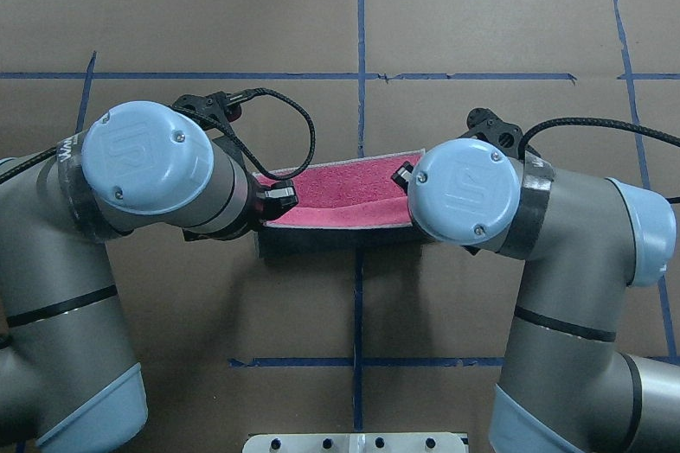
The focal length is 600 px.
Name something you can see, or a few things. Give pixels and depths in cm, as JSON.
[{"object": "pink towel with white edge", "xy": [362, 192], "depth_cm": 82.7}]
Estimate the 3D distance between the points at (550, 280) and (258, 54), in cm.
60.4
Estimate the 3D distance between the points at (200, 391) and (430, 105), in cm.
48.7
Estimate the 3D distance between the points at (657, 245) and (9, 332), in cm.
46.0
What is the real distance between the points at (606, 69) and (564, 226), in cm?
53.9
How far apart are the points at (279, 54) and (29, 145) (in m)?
0.373
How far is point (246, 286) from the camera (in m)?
0.788
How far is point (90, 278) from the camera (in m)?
0.435
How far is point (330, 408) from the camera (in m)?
0.737
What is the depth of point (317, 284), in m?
0.789
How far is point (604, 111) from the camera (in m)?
0.886
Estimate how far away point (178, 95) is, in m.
0.886
